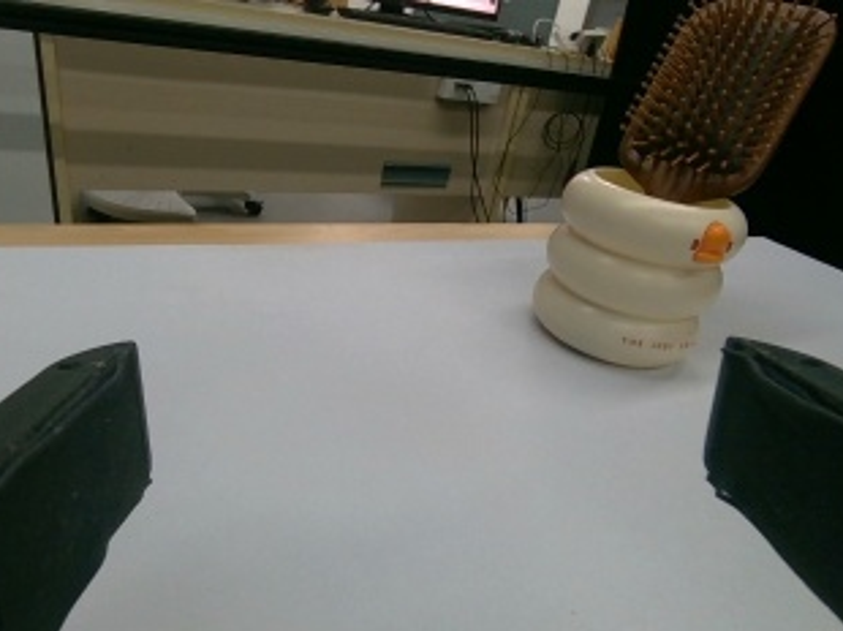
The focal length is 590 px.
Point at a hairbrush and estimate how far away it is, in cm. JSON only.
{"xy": [743, 55], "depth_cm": 32.9}
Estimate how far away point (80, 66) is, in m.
1.204
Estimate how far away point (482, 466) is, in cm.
25.5
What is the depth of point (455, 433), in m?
0.273
